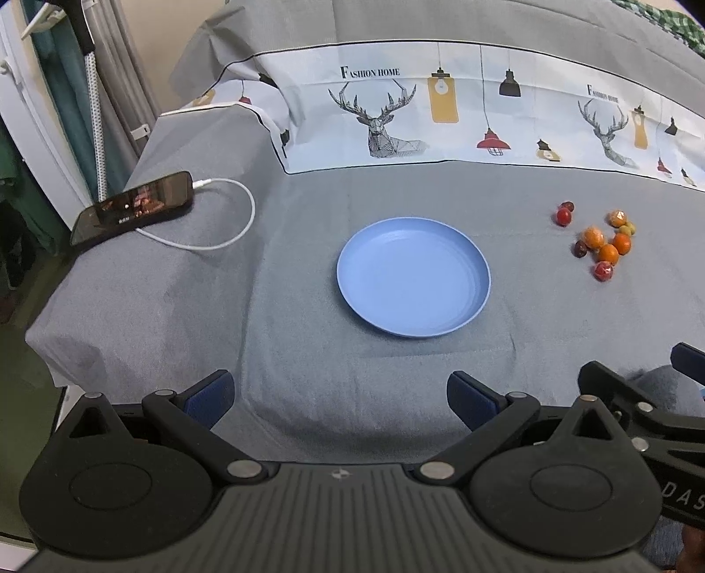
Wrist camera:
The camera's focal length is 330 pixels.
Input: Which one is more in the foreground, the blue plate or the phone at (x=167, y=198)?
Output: phone
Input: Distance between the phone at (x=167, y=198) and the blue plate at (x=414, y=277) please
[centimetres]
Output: 32.7
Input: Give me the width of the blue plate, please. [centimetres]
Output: 20.3
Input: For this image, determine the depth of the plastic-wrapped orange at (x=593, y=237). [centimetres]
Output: 41.8
